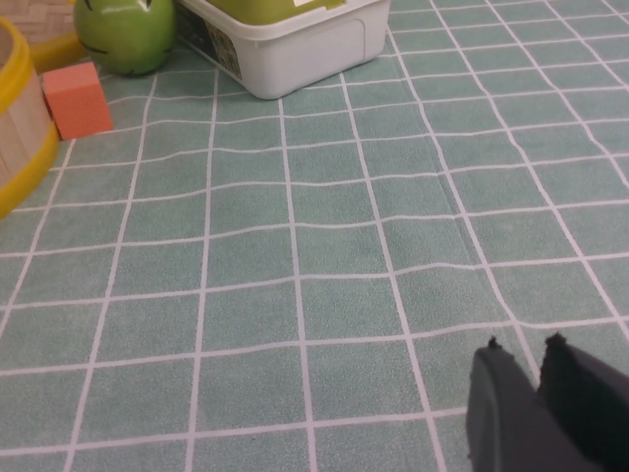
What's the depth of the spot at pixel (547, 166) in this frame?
Measured from the camera, the spot at pixel (547, 166) is 0.36 metres away.
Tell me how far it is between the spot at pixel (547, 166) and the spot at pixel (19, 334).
The estimated distance from the spot at pixel (19, 334) to the spot at pixel (547, 166) is 0.30 metres.
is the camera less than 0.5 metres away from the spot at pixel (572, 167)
Yep.
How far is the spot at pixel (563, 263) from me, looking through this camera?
The spot at pixel (563, 263) has a depth from the camera of 0.30 metres.
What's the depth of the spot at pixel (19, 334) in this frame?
The camera is separated from the spot at pixel (19, 334) by 0.28 metres.
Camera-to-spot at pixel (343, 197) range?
The distance from the camera to the spot at pixel (343, 197) is 0.35 metres.
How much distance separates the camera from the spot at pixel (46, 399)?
The spot at pixel (46, 399) is at a depth of 0.25 metres.
